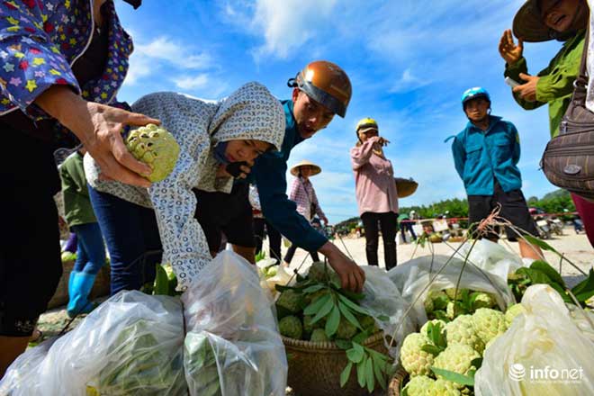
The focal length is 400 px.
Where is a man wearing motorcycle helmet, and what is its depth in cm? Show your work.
Position in the image: (272, 170)
Endpoints: (252, 260), (324, 60)
Span in pixels = sqrt((324 - 252)^2 + (260 - 60)^2) = 213 px
Actual span ≈ 82.8 cm
Depth = focal length * actual span / span in pixels = 400 * 82.8 / 213 = 155.5 cm
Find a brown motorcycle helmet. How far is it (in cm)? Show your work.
Position in the image: (325, 85)
Endpoints: (300, 71), (349, 100)
Span in pixels = sqrt((349 - 300)^2 + (100 - 71)^2) = 57 px
Actual span ≈ 22.3 cm
Depth = focal length * actual span / span in pixels = 400 * 22.3 / 57 = 156.5 cm
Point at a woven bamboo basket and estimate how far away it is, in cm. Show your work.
Position in the image: (64, 285)
Endpoints: (49, 300), (109, 277)
Span in pixels = sqrt((109 - 49)^2 + (300 - 277)^2) = 64 px
Actual span ≈ 43.9 cm
Depth = focal length * actual span / span in pixels = 400 * 43.9 / 64 = 274.4 cm
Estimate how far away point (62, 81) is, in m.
0.736
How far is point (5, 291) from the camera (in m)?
1.045
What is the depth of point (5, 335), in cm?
103.9
